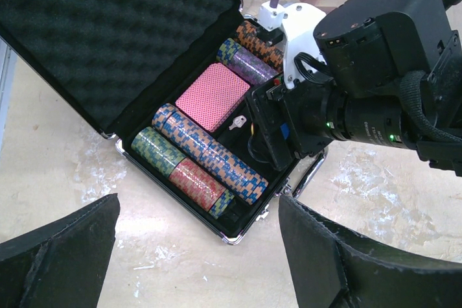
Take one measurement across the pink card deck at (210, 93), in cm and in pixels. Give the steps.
Real span: about 7.2 cm
Edge pixels: (196, 80), (231, 112)
Apparent span = sqrt((231 - 196)^2 + (112 - 80)^2) = 47 px
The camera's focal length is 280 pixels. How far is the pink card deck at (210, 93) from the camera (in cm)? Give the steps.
Depth = focal length * real span / apparent span = 280 * 7.2 / 47 = 42.9 cm
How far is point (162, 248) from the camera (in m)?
0.372
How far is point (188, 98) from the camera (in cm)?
40.6
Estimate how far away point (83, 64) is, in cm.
30.4
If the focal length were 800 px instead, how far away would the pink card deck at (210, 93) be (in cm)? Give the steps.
Depth = focal length * real span / apparent span = 800 * 7.2 / 47 = 122.6 cm
